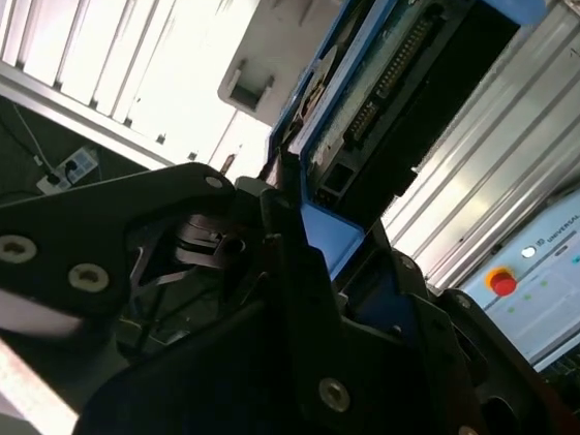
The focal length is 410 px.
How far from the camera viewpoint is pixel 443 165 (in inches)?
19.44

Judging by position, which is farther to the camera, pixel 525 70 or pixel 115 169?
pixel 115 169

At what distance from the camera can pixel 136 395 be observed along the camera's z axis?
5.8 cm

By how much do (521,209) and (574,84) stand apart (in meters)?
0.159

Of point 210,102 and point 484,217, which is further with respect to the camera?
point 484,217

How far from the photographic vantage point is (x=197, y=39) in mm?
424

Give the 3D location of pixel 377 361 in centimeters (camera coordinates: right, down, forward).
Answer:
(1.8, 2.9, 8.3)

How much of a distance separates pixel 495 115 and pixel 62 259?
0.495m

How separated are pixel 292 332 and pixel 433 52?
0.267 feet

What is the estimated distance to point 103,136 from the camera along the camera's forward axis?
0.473 metres

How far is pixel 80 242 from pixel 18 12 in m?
0.461

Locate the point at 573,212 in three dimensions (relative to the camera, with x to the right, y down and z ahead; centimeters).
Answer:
(33.9, -0.6, 48.2)

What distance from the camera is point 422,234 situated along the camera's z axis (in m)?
0.542

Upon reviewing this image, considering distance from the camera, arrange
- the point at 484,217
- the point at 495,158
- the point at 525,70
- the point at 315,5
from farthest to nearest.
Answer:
the point at 484,217 > the point at 495,158 > the point at 525,70 > the point at 315,5

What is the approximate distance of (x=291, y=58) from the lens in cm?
42.4

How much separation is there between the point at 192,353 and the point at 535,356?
69.9 cm

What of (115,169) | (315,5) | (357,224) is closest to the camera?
(357,224)

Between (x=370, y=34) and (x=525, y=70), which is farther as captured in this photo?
(x=525, y=70)

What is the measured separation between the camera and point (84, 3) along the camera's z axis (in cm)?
40.7

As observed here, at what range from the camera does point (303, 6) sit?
0.399m

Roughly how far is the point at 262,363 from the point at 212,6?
41.7 centimetres

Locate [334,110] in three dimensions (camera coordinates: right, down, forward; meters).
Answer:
(0.016, -0.038, 0.144)

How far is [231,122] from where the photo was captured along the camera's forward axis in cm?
46.8
